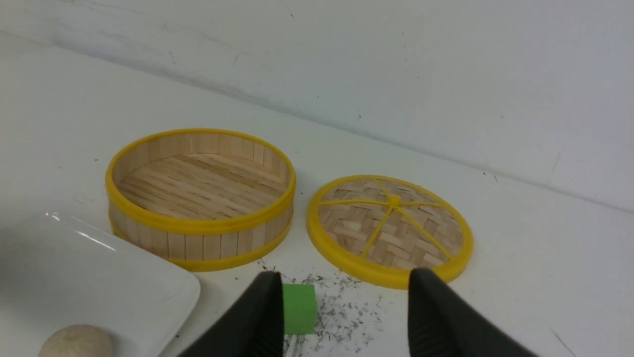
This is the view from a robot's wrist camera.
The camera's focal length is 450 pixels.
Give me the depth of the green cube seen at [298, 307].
Looks like 43.1 cm.
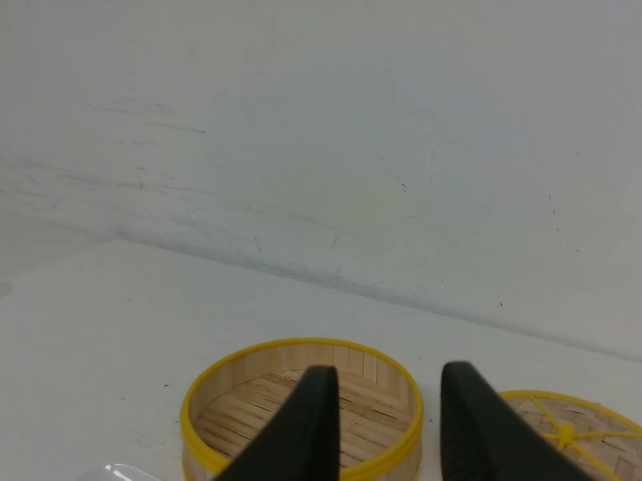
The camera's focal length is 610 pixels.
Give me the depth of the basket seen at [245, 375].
Looks like 64.6 cm.
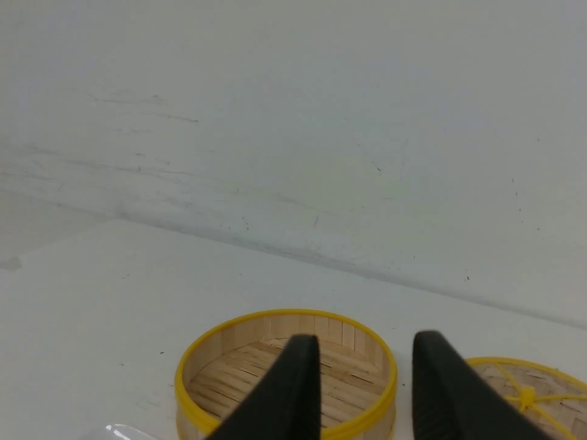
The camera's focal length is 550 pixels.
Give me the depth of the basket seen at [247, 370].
Looks like 62.0 cm.
